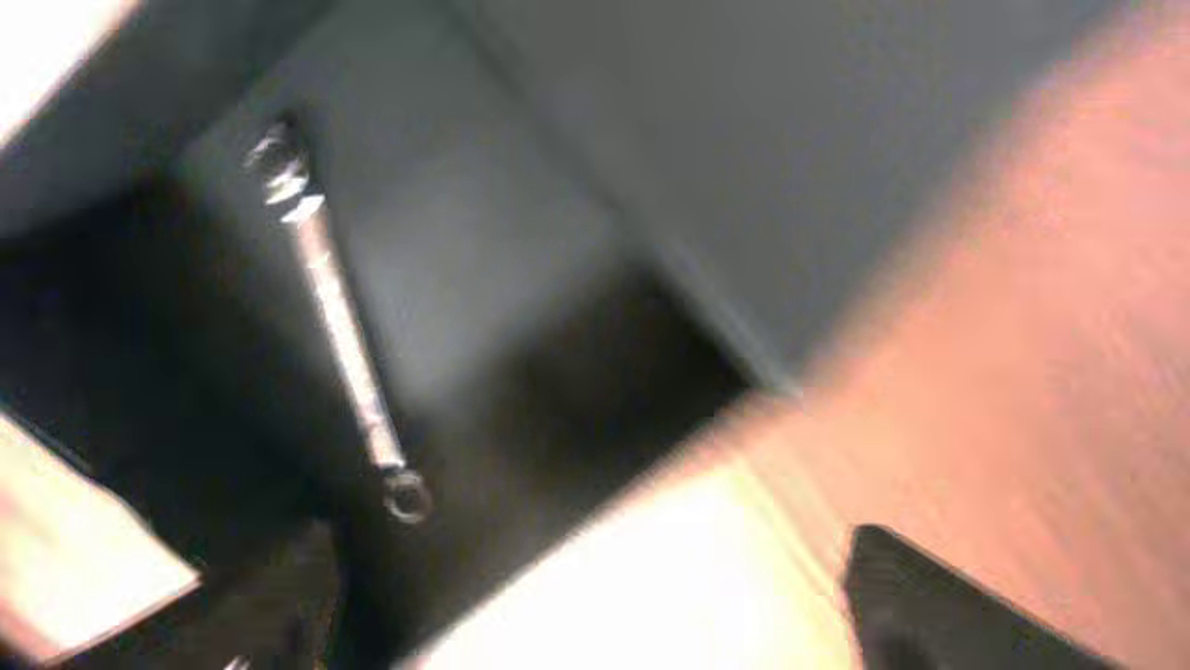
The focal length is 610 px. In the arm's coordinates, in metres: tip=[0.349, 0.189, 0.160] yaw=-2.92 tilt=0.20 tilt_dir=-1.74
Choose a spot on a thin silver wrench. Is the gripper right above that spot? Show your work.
Thin silver wrench: at (279, 157)
Spot straight below the gripper: (560, 318)
Gap right in the picture ≈ -0.110 m
Gap up in the picture ≈ 0.066 m
Picture right, in the arm's axes = (cos(yaw), sin(yaw)) = (cos(-2.92), sin(-2.92)) = (-0.976, -0.220)
Picture up, in the arm's axes = (-sin(yaw), cos(yaw)) = (0.220, -0.976)
Move = gap right × picture right + gap up × picture up = -0.110 × (-0.976, -0.220) + 0.066 × (0.220, -0.976) = (0.122, -0.040) m
Goal = tip + move = (0.349, 0.189) + (0.122, -0.040) = (0.471, 0.149) m
Length of the move = √(0.122² + (-0.040)²) = 0.128 m
Lined up (within 0.02 m)? 0.128 ≥ 0.02, so no
